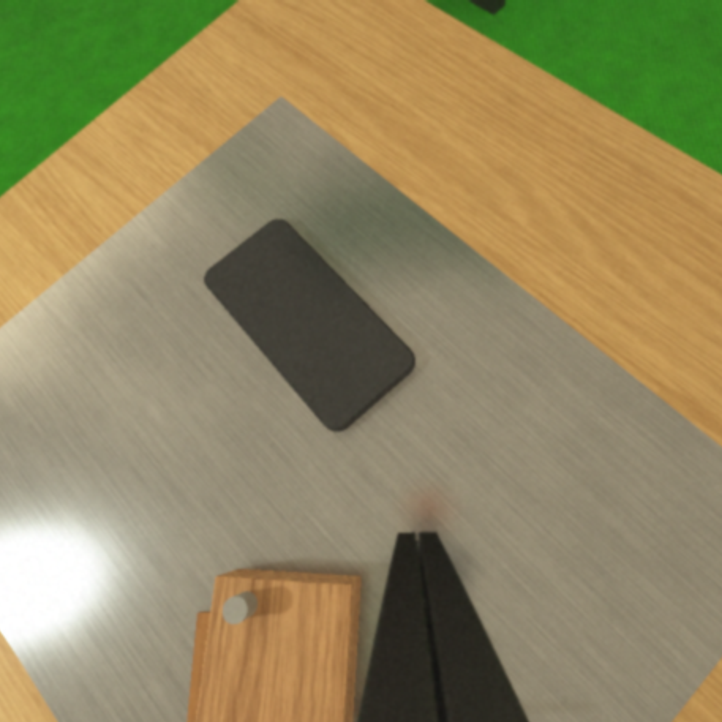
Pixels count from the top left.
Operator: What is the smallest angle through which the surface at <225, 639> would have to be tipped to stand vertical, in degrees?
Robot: 90
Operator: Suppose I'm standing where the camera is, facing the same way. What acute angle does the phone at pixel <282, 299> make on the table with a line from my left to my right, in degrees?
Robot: 50
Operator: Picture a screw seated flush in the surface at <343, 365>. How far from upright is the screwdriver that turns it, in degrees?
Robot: 0
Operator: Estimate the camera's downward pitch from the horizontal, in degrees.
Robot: 70
